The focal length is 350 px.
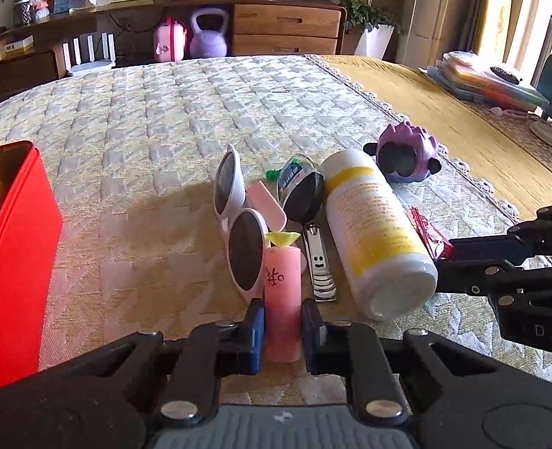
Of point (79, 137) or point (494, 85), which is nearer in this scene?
point (79, 137)

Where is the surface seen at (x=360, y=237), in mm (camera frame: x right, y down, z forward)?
(44, 7, 179)

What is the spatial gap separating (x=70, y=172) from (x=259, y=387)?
0.773 feet

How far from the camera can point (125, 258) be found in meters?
0.199

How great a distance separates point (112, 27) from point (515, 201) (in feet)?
6.077

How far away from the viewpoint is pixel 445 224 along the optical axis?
0.805 ft

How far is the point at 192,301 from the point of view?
181 millimetres

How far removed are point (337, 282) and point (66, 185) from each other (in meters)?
0.222

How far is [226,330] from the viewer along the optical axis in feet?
0.339

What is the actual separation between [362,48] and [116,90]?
147.5cm

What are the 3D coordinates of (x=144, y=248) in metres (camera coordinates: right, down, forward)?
(-0.082, 0.015, 0.206)

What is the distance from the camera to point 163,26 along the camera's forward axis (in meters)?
1.339

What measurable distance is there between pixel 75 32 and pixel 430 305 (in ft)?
5.995

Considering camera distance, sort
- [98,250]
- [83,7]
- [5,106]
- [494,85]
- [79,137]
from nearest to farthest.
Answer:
[98,250] < [79,137] < [5,106] < [494,85] < [83,7]

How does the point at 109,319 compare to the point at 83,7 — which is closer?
the point at 109,319

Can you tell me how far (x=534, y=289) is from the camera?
0.383ft

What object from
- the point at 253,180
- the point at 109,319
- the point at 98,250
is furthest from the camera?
the point at 253,180

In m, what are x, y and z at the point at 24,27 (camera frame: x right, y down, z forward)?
(-1.199, -0.930, 1.137)

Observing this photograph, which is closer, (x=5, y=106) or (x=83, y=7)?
(x=5, y=106)

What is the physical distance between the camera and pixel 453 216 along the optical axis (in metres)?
0.253

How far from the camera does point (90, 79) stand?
0.404 meters

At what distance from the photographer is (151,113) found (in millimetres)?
348

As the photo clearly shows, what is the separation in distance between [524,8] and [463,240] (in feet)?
5.918
